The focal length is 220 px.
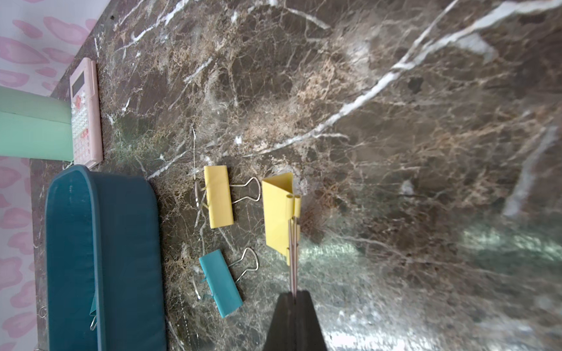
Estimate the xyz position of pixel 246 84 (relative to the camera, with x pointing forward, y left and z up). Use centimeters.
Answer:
(19.7, 3.1, 7.6)

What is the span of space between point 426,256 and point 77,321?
418mm

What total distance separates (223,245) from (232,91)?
13.5 centimetres

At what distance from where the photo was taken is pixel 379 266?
13.3cm

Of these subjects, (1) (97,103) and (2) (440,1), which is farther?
(1) (97,103)

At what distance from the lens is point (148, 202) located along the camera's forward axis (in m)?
0.252

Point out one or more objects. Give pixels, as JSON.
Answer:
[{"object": "yellow clip", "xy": [280, 218]}]

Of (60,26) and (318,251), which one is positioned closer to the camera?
(318,251)

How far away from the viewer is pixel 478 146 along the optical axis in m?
0.109

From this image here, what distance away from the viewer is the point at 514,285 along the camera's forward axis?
0.326 feet

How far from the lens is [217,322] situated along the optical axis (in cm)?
21.1

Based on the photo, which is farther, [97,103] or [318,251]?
[97,103]

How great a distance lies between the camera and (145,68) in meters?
0.295

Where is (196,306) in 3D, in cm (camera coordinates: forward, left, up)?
(22.8, 8.8, -12.8)

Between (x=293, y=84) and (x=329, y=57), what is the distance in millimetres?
31

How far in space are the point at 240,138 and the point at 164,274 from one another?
184mm

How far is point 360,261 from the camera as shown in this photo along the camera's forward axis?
13.9 centimetres

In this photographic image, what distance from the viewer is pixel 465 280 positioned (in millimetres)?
110
